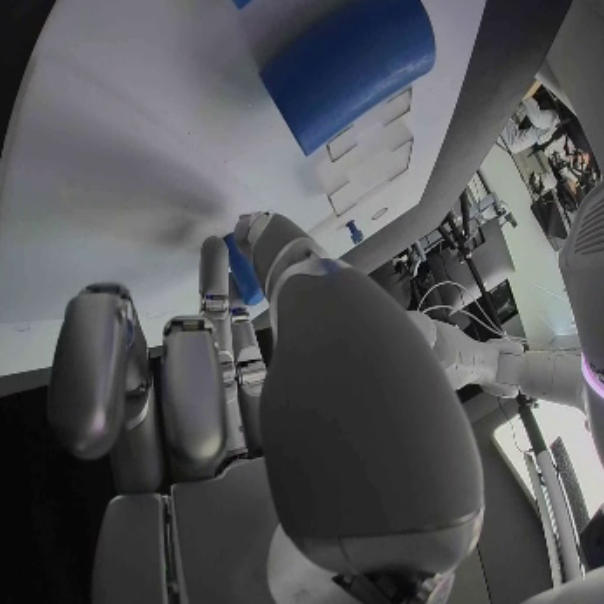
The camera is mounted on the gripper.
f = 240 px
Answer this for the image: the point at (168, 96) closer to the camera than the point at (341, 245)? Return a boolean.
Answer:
true
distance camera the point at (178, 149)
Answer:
83 mm
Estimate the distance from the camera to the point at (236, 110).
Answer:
85 mm
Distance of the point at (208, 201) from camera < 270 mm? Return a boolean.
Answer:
true
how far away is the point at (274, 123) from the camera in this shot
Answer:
102 mm
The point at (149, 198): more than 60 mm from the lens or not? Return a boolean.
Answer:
true
